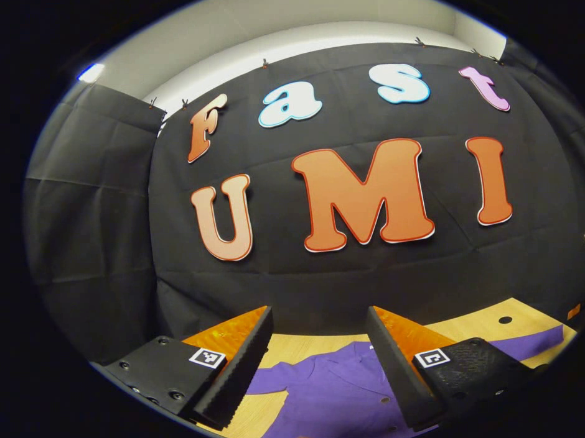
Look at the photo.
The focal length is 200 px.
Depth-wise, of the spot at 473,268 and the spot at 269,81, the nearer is the spot at 473,268.
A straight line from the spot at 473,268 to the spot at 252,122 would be 38.7 inches long.
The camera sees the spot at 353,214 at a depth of 21.2 inches.
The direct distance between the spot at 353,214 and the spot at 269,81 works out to 28.6 inches.
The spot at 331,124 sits 21.8 inches from the camera.
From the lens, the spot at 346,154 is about 21.1 inches away.
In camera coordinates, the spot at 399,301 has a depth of 21.1 inches.
